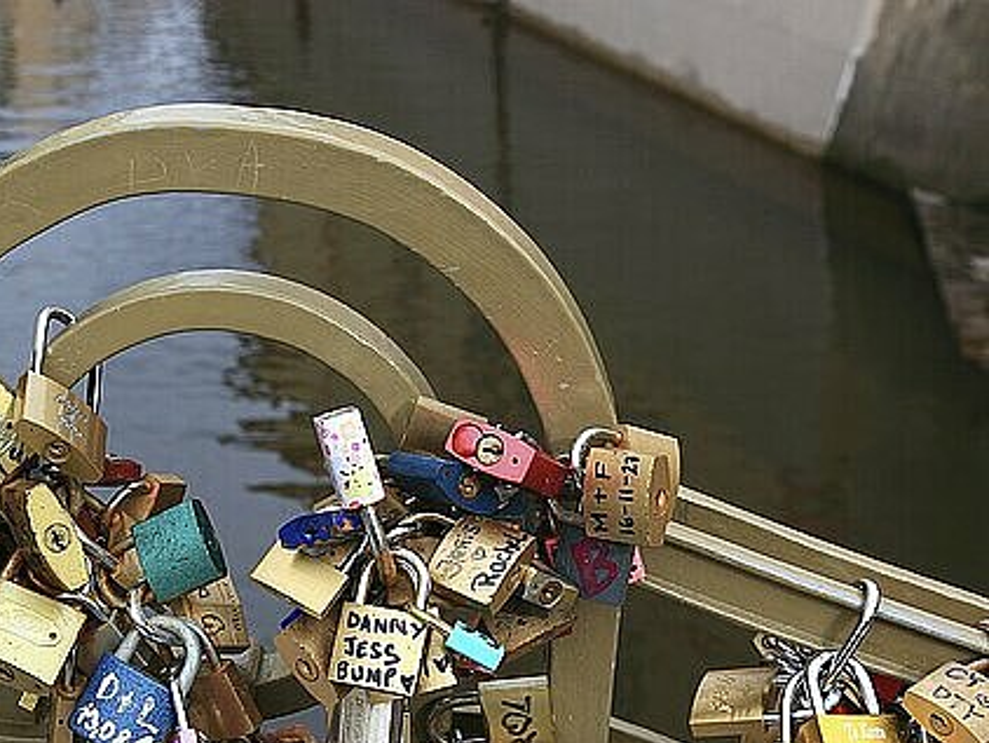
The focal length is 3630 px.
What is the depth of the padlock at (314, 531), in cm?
141.2
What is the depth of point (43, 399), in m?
1.416
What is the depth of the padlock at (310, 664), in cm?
142.1
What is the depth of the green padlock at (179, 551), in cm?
141.9
